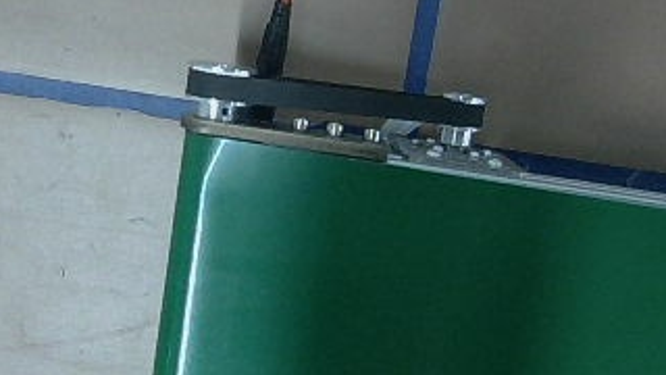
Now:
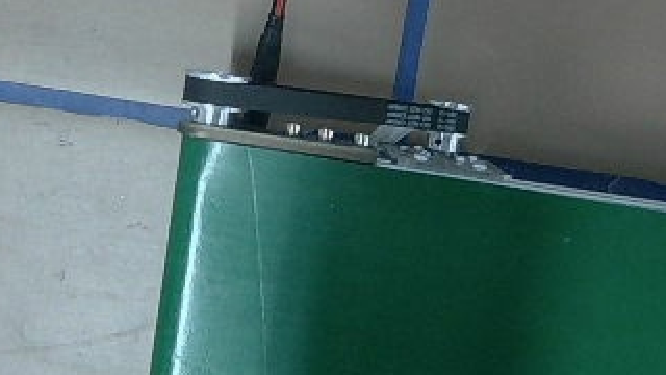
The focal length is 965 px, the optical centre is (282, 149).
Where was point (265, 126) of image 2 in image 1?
[271, 120]
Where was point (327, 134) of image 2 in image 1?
[336, 129]
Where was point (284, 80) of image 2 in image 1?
[290, 71]
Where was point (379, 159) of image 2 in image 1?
[390, 155]
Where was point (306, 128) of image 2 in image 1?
[314, 122]
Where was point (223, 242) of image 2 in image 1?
[228, 242]
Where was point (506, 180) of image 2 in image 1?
[520, 176]
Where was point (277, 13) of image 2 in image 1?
[284, 1]
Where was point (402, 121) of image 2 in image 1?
[414, 115]
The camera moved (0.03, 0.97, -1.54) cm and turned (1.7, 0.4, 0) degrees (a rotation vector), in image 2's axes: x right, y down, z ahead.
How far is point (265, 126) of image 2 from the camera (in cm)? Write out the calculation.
Match in image 1: (271, 120)
Lens distortion: small
Without the rotation = (271, 120) rotated by (-1.7, -0.4, 0) degrees = (264, 149)
Parallax in y = 149 - 126 = 23 px
Pixels from centre = 149 - 149 = 0 px
Depth = (focal length × move down - pixels from centre × move ahead) / parallax = (965 × 0.97 - 0 × (-1.54)) / 23 = (936.05 - 0) / 23 = 936.05 / 23 = 40.7 cm
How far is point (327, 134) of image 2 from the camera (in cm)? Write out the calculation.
Match in image 1: (336, 129)
Lens distortion: small
Without the rotation = (336, 129) rotated by (-1.7, -0.4, 0) degrees = (329, 158)
Parallax in y = 158 - 134 = 24 px
Pixels from centre = 158 - 149 = 9 px
Depth = (focal length × move down - pixels from centre × move ahead) / parallax = (965 × 0.97 - 9 × (-1.54)) / 24 = (936.05 - (-13.86)) / 24 = 949.91 / 24 = 39.6 cm
